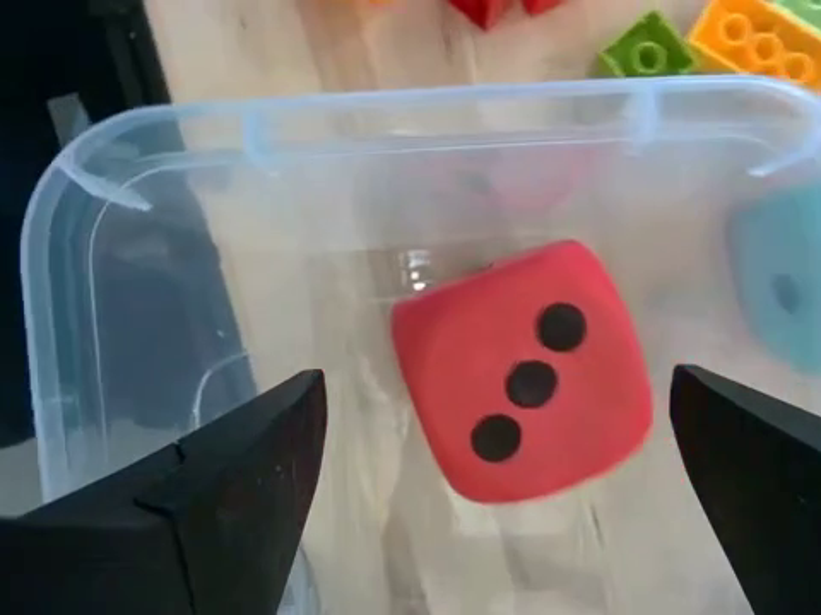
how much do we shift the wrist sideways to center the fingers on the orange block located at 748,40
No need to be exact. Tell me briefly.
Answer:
Roughly 115 millimeters right for the orange block located at 748,40.
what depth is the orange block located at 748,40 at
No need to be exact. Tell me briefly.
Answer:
Maybe 242 millimeters.
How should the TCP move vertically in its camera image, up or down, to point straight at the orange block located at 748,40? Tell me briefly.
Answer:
Up.
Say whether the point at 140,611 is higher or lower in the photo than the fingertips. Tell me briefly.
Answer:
The point at 140,611 is lower in the photo.
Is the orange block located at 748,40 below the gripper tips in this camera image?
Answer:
No.
